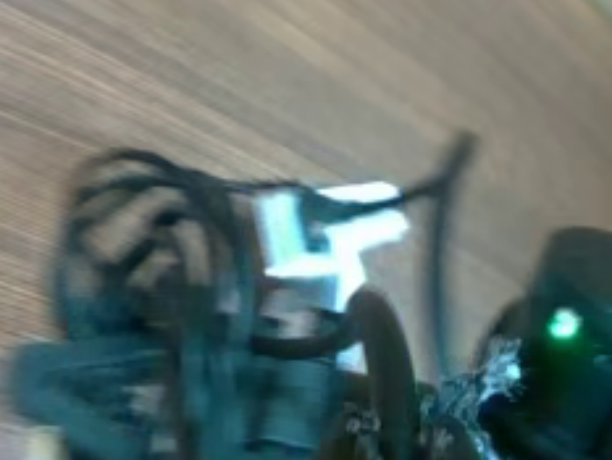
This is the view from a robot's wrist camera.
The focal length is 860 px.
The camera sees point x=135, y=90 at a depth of 0.412m.
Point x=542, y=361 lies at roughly 0.258m from the camera.
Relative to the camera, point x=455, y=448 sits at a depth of 0.084m.
